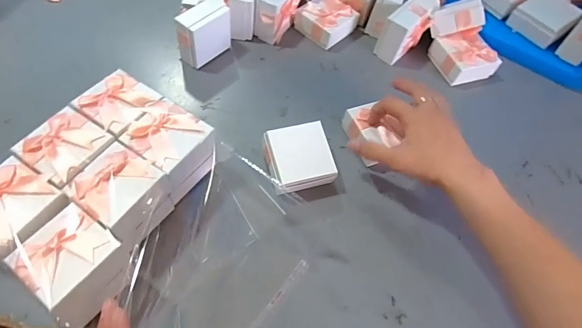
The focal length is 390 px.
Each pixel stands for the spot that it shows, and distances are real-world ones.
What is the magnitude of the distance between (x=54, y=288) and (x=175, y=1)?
18.23 inches

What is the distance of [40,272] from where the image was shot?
0.303 m

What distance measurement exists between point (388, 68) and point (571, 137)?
0.864 ft

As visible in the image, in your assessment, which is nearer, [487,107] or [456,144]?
[456,144]

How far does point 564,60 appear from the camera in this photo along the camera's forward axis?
62.3cm

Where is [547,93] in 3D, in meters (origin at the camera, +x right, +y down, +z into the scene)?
(0.372, -0.103, 0.596)

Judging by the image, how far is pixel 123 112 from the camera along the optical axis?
398 mm

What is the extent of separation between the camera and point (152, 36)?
57.2cm

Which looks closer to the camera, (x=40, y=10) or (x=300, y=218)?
(x=300, y=218)

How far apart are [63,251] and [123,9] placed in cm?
43.1

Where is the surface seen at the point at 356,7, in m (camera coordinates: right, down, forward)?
(0.100, -0.243, 0.608)

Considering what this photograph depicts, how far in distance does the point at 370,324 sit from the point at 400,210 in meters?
0.138

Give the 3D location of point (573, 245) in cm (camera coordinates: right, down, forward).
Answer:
(33.3, 9.5, 49.3)

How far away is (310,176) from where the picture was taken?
447 mm

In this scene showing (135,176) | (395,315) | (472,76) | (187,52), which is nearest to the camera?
(135,176)

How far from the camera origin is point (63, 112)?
391mm

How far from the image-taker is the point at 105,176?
35.2cm

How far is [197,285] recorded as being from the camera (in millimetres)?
394

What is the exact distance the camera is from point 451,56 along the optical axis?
0.584 meters

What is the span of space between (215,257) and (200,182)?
8.9 cm

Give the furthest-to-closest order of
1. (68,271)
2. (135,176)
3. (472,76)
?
(472,76) > (135,176) > (68,271)

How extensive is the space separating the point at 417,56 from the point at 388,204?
0.272 meters

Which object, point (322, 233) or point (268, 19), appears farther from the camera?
point (268, 19)
